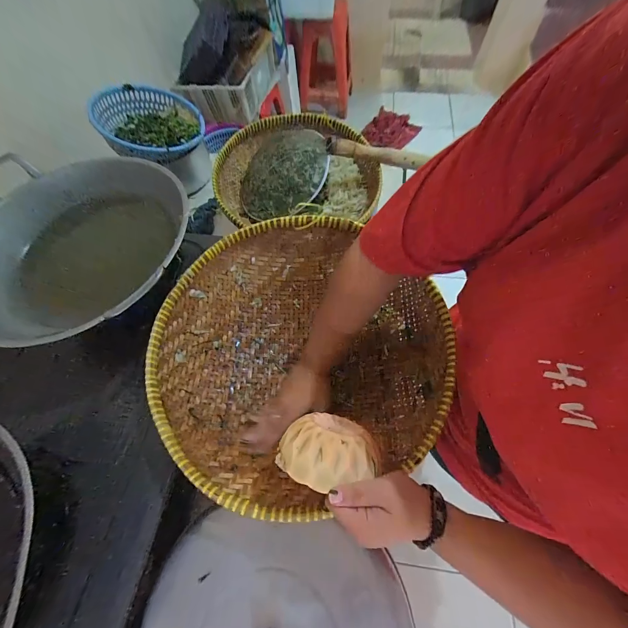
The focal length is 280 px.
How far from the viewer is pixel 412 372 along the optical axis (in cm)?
45.9

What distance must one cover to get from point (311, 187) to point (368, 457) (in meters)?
0.602

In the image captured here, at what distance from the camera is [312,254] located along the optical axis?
1.801ft

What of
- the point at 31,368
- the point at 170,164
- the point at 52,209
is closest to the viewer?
the point at 31,368

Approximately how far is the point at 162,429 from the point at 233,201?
48.4 centimetres

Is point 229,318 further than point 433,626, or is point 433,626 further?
point 433,626

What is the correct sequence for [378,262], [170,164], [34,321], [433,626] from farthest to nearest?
[433,626]
[170,164]
[34,321]
[378,262]

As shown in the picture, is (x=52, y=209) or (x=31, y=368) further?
(x=52, y=209)

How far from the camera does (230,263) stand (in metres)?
0.527

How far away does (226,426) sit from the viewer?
1.455 ft

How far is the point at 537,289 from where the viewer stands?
225 millimetres

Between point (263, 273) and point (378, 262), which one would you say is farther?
point (263, 273)

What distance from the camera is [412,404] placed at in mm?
433

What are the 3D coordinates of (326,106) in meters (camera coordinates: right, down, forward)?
(0.105, -1.678, 2.294)

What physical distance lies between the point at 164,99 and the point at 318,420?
96.8 centimetres

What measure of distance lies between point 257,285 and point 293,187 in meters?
0.280

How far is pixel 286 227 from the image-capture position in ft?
1.703

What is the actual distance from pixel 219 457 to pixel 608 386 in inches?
16.58

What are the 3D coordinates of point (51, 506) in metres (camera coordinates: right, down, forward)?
(-0.362, 0.266, 0.390)

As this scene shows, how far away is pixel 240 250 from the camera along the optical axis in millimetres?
531

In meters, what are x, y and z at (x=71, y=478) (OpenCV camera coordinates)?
(-0.351, 0.238, 0.410)

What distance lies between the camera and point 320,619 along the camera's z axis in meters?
0.351

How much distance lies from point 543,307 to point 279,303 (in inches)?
16.38
